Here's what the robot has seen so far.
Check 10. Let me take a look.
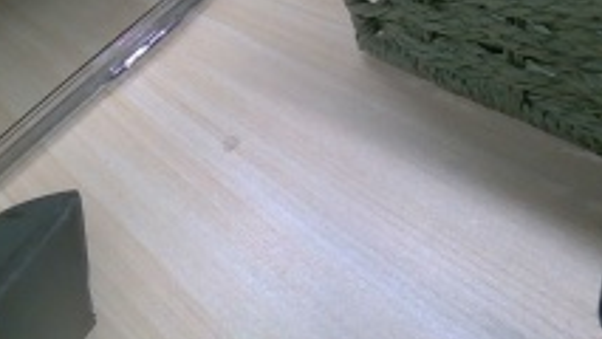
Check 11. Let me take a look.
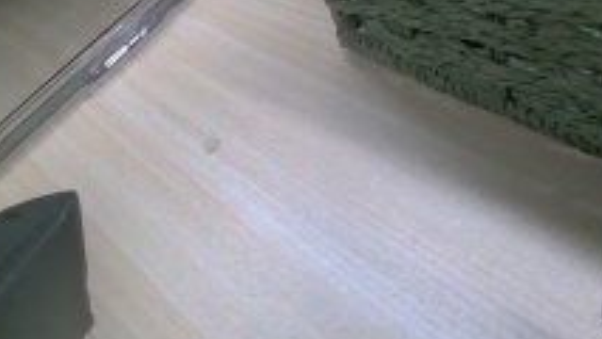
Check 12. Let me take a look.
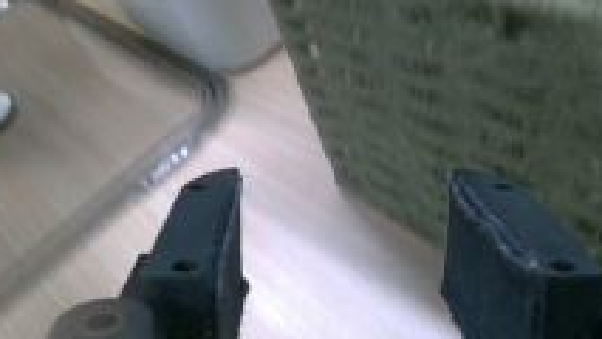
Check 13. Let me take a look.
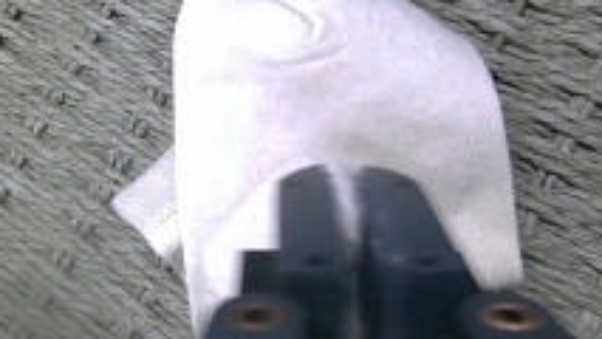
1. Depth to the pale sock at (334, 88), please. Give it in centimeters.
13.0 centimetres.
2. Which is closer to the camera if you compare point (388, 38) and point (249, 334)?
Point (249, 334).
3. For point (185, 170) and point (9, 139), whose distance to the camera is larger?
Point (9, 139).
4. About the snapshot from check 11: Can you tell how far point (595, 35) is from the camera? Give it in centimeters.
12.1 centimetres.
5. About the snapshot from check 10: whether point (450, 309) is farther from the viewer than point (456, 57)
No.
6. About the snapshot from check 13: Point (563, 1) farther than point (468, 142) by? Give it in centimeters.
3.2 centimetres.
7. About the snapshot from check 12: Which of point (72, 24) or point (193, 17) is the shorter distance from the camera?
Point (193, 17).
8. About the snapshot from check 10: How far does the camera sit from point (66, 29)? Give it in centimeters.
27.6 centimetres.
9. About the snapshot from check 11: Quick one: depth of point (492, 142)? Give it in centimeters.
15.9 centimetres.
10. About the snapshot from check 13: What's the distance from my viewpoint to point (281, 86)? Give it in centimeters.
13.2 centimetres.
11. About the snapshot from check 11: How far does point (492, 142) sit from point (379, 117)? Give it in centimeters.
3.3 centimetres.
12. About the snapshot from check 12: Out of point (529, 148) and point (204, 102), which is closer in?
Point (529, 148).
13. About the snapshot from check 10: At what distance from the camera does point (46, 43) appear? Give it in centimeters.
27.4 centimetres.
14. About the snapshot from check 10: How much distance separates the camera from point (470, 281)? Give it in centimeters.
14.4 centimetres.
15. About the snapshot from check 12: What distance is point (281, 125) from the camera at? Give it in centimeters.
30.1 centimetres.
